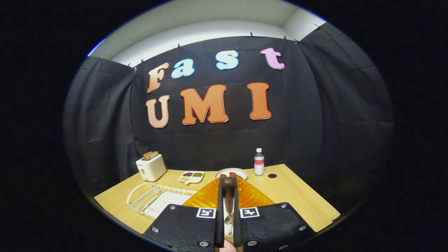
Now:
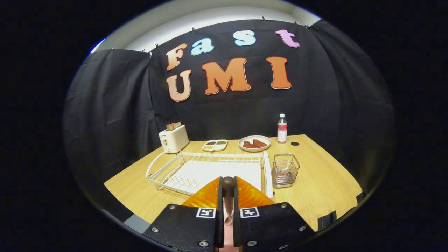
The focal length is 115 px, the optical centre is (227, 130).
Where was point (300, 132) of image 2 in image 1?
[279, 161]
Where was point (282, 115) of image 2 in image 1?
[259, 150]
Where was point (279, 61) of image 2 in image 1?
[260, 87]
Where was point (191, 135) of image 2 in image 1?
[169, 163]
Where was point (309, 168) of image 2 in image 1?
hidden
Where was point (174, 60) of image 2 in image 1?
[155, 82]
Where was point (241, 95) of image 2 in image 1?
[219, 126]
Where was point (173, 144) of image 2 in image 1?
[150, 174]
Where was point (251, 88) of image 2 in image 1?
[229, 120]
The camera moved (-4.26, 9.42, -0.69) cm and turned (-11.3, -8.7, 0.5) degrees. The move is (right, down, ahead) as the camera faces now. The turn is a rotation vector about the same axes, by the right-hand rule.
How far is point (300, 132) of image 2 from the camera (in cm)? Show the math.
Same point in image 1: (279, 161)
Lens distortion: too large to triangulate
Depth by eye ≈ 72.7 cm
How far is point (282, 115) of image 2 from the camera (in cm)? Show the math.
Same point in image 1: (259, 150)
Lens distortion: too large to triangulate
Depth by eye ≈ 58.9 cm
